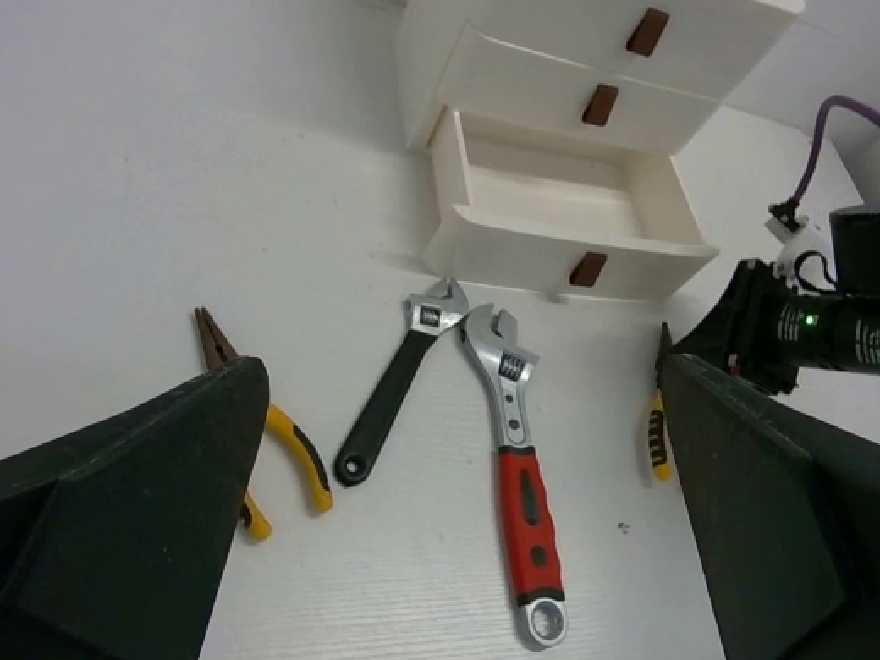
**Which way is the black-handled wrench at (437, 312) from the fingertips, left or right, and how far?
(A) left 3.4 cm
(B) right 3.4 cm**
A

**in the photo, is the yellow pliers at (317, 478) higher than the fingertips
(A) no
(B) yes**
A

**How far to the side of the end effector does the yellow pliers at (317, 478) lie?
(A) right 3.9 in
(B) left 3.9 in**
B

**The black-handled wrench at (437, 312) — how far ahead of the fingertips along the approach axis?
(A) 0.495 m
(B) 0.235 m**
B

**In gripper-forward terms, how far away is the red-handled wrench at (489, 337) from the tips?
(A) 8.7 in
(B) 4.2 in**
A

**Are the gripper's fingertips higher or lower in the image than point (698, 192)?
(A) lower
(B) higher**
A

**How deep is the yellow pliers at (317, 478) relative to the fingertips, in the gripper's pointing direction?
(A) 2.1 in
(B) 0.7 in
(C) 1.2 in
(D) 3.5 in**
D

